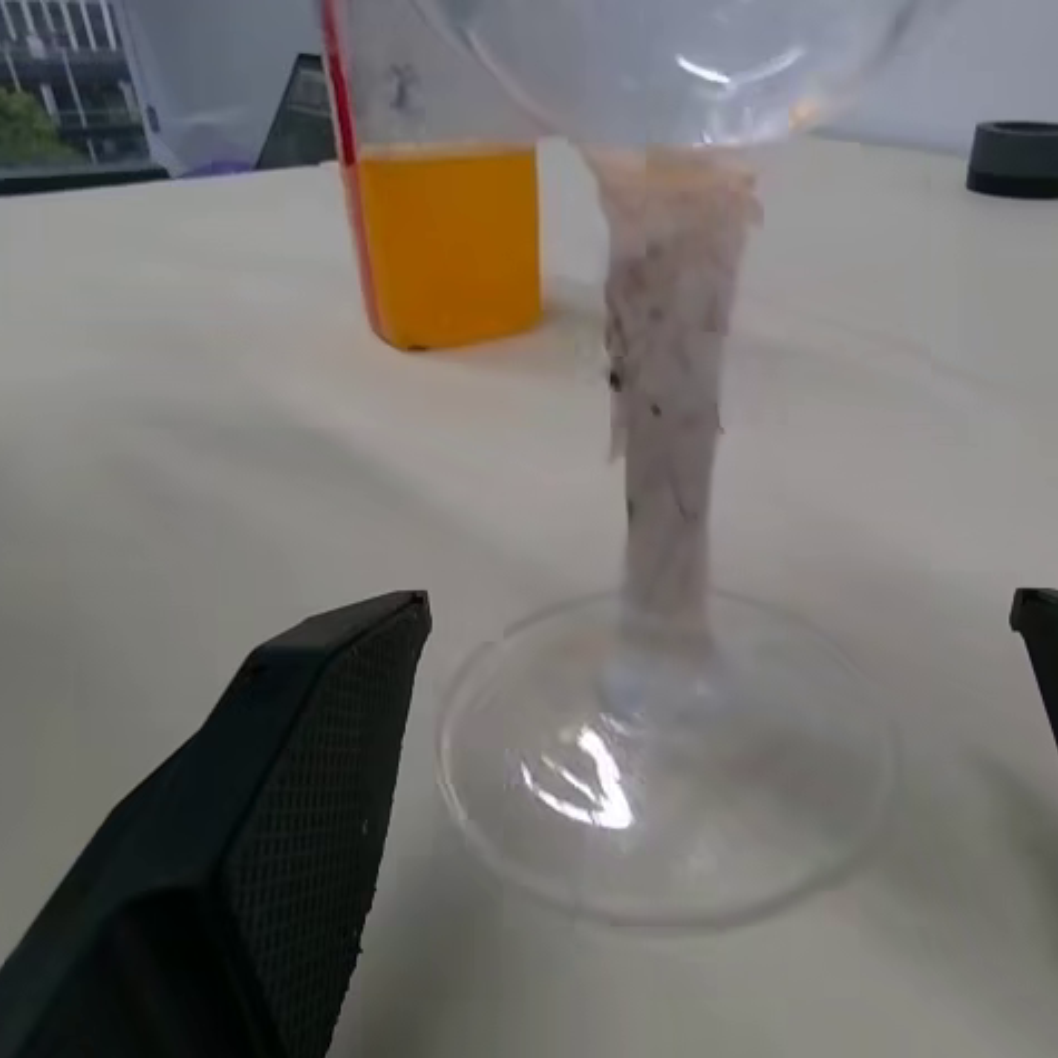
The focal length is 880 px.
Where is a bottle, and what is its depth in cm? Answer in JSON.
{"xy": [435, 145], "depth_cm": 26.0}
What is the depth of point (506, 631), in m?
0.155
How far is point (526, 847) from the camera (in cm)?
11.6
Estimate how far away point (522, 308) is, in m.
0.296
